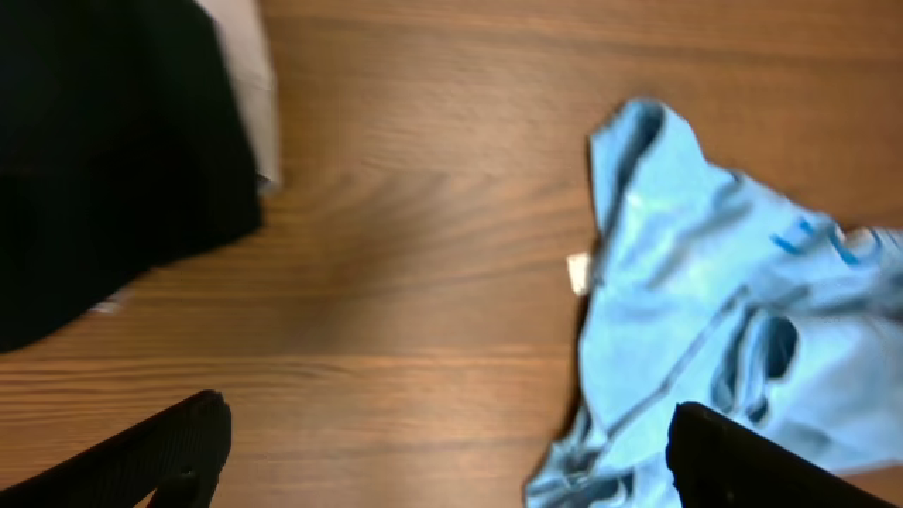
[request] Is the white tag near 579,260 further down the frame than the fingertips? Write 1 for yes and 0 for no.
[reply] 0
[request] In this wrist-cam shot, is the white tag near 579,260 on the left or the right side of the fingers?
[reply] right
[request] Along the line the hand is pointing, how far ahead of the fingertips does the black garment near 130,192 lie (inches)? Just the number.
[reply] 3.3
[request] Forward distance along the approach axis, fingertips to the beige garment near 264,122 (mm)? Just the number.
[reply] 142
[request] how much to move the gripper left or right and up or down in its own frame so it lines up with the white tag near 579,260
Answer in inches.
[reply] 3.5 to the right and 2.9 down
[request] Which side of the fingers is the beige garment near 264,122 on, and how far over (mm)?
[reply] 85 to the left
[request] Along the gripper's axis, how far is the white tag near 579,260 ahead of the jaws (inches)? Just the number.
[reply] 8.6
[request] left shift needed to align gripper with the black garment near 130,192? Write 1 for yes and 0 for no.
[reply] 1
